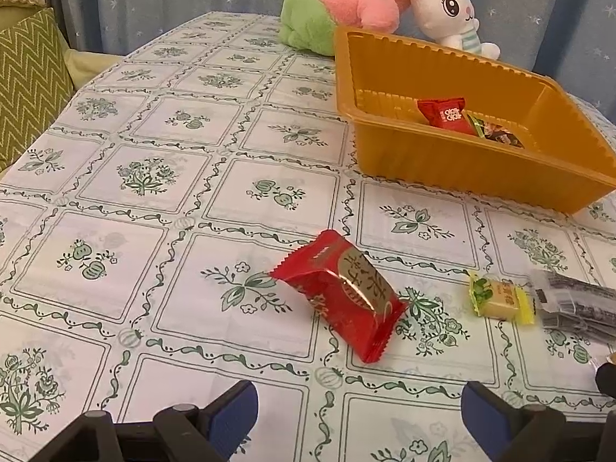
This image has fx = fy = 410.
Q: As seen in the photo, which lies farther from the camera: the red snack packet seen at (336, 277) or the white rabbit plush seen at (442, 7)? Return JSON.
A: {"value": "white rabbit plush"}
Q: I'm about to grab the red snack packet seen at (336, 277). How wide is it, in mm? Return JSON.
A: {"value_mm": 35}
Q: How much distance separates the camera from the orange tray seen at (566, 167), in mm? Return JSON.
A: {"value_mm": 273}
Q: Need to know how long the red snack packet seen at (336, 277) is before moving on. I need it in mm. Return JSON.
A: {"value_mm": 62}
